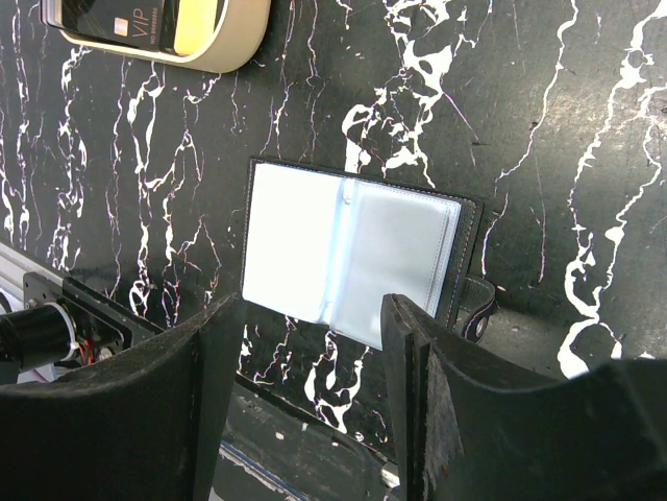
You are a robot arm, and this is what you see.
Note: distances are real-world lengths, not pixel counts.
[request] Distance between point (x=73, y=255) and point (x=331, y=63) please
Reply in plain English.
[reply] ~35.2cm
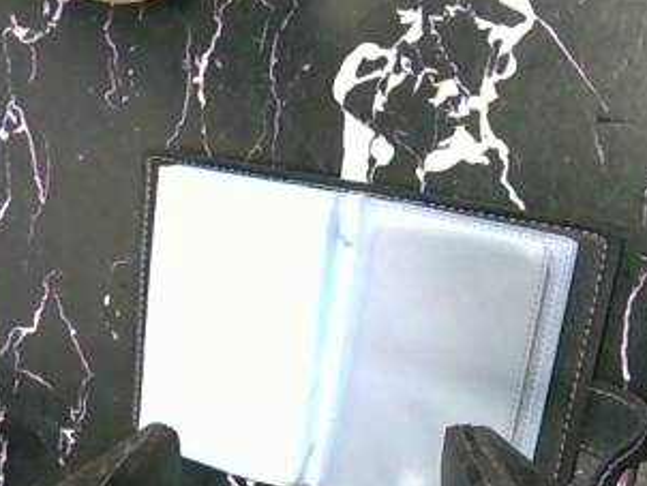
[request] Distance between point (x=223, y=223) and point (x=99, y=28) please
Reply in plain English.
[reply] ~9.0cm
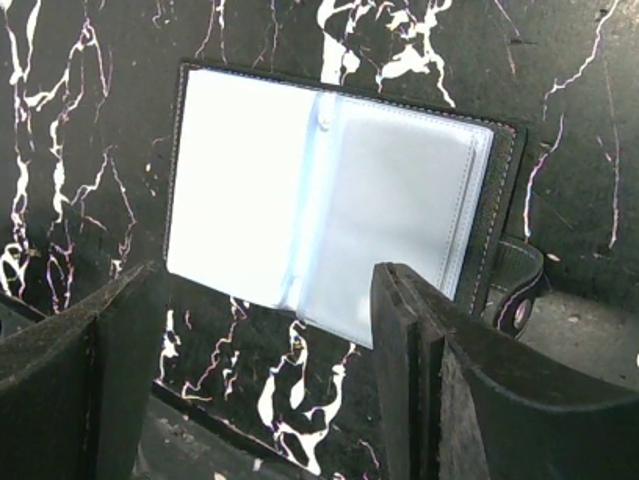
[request] Distance between point (x=93, y=301) and point (x=379, y=35) please
Reply in plain English.
[reply] ~17.0cm
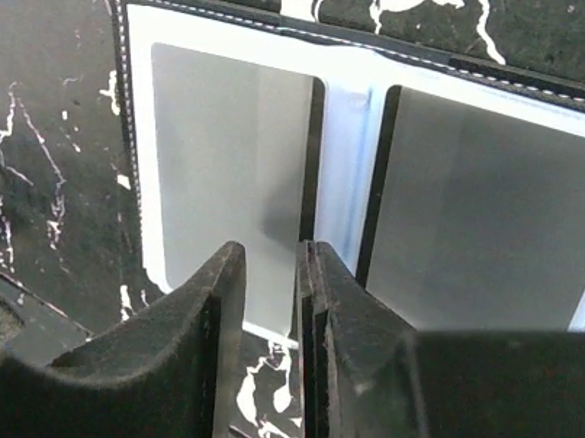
[request] Distance between point (x=215, y=96) and point (x=349, y=51) please
Reply in plain English.
[reply] ~4.3cm
